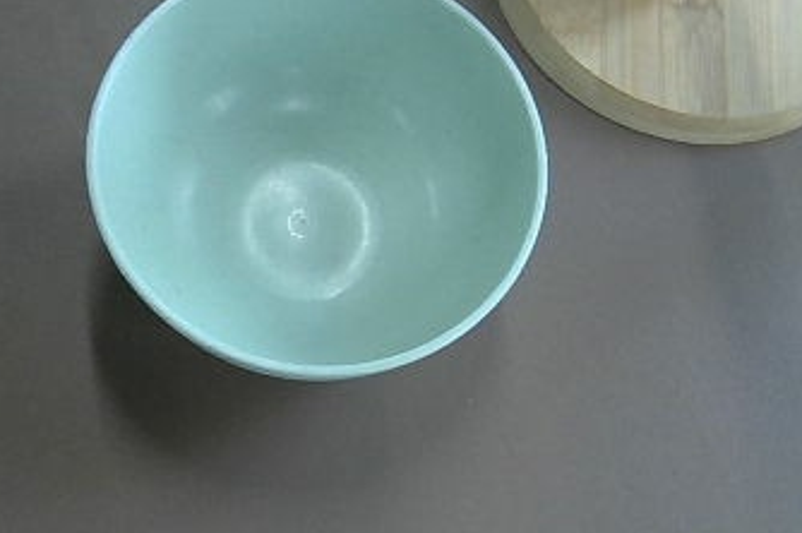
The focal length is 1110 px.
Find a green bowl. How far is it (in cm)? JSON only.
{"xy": [320, 147], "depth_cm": 36.7}
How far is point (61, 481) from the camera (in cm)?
34.8
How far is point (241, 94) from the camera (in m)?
0.36
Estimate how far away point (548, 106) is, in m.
0.39
